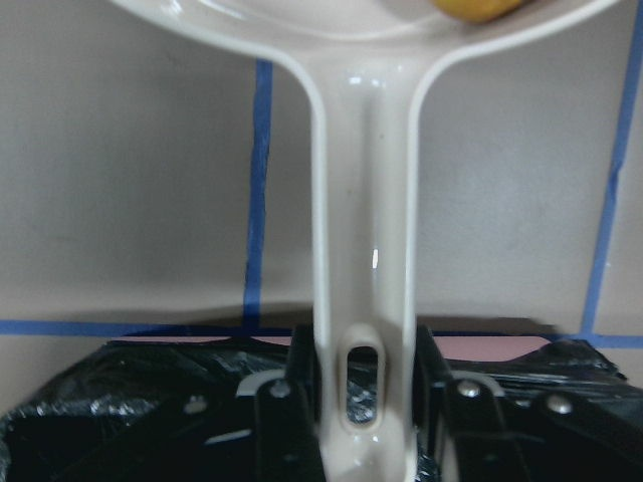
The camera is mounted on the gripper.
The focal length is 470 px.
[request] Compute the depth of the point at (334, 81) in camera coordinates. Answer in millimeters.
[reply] I'd estimate 140 mm.
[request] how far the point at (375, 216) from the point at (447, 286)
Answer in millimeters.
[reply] Straight line: 197 mm.
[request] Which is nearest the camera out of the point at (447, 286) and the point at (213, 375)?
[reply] Going with the point at (213, 375).
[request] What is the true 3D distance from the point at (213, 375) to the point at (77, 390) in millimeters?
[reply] I get 63 mm.
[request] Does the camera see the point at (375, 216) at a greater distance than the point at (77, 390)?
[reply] no
